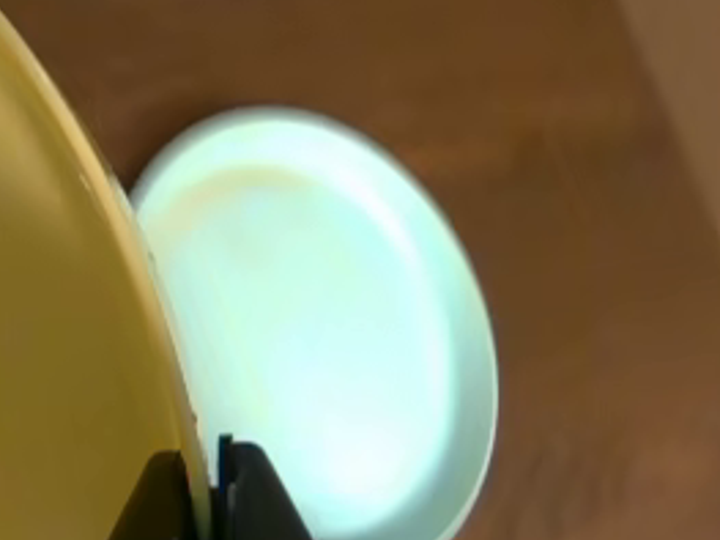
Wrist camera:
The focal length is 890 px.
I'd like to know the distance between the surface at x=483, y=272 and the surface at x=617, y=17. Approximately 10.6 inches.
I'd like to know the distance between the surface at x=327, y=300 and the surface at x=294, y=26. Approximately 5.5 inches.
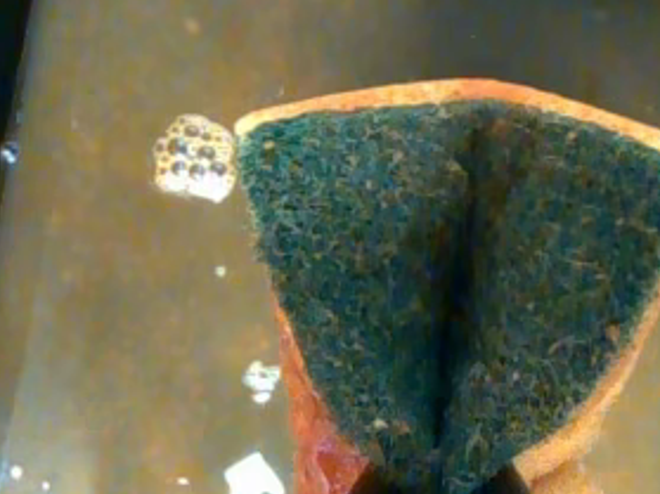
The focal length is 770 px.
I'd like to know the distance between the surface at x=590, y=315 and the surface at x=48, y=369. Approximately 6.0 inches.
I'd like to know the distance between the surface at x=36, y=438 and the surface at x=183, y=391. Approximately 1.5 inches.
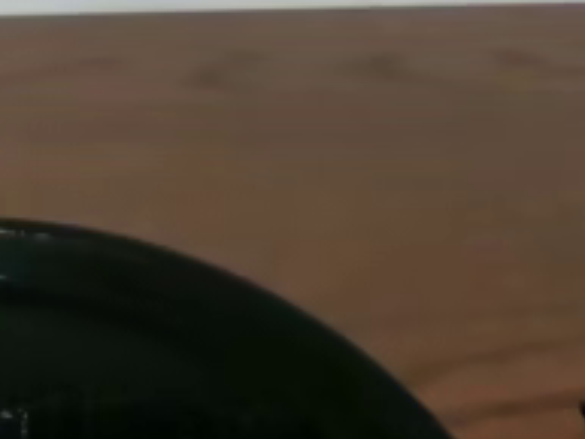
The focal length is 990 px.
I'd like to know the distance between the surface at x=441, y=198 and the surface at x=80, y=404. Approximately 7.8 inches.
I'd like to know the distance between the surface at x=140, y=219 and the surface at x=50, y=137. Approximately 3.3 inches.
